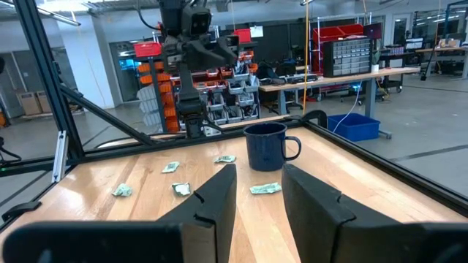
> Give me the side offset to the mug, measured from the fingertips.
Maybe 5.7 cm right.
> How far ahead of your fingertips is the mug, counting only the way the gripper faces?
Around 36.5 cm forward.
